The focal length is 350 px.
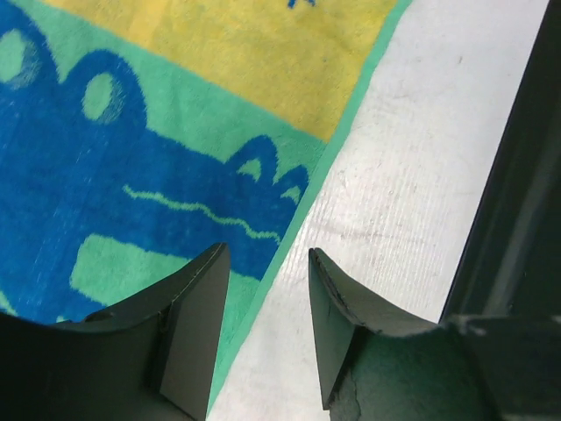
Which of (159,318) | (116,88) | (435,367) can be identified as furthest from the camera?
(116,88)

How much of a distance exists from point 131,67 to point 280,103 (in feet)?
0.320

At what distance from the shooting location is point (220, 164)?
0.777ft

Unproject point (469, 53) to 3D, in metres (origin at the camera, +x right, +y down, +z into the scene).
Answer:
(0.144, -0.121, 0.257)

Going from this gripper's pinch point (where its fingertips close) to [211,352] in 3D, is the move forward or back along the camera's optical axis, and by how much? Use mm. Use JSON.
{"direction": "back", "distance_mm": 32}

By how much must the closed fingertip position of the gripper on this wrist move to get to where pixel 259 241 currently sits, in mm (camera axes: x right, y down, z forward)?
(-9, 3, 102)

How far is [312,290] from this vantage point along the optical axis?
131mm

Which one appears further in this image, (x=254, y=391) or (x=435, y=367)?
(x=254, y=391)

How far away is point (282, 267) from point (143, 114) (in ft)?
0.471

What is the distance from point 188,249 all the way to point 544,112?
30.2cm

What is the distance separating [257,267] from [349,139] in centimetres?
11.6

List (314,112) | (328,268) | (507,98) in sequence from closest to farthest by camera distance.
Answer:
(328,268)
(314,112)
(507,98)

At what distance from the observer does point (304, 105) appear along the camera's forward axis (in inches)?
9.46

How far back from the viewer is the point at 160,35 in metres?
0.216

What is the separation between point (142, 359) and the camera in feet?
0.197

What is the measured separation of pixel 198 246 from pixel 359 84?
16.2 cm

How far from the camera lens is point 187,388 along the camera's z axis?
89 millimetres

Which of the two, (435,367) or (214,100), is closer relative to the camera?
(435,367)

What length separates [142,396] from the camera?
0.215 feet

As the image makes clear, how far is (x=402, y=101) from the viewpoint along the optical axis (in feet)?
0.833

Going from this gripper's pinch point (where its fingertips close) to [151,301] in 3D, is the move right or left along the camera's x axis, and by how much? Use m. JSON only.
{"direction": "left", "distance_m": 0.027}

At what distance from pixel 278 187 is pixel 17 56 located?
0.178 meters

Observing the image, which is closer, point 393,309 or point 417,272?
point 393,309

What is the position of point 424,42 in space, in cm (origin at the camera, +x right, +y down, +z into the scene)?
(10.6, -12.5, 24.9)

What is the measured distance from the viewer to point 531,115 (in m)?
0.276

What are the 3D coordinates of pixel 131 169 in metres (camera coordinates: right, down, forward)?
(-0.097, -0.030, 0.227)

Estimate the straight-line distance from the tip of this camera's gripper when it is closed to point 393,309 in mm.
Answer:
75
